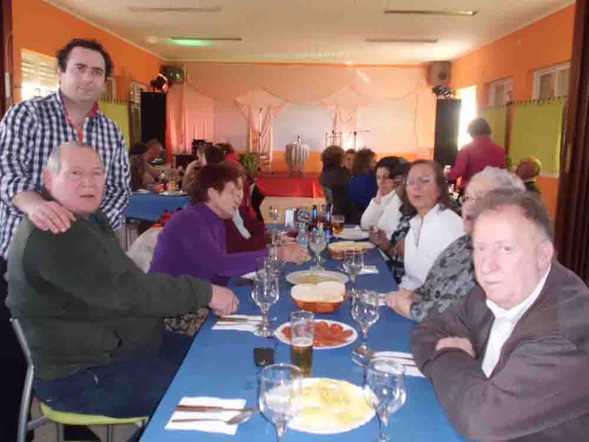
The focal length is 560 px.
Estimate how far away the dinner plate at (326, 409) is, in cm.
122.1
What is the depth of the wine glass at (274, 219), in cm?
361.8
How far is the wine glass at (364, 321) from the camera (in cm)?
159.9
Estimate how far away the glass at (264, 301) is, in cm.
173.4
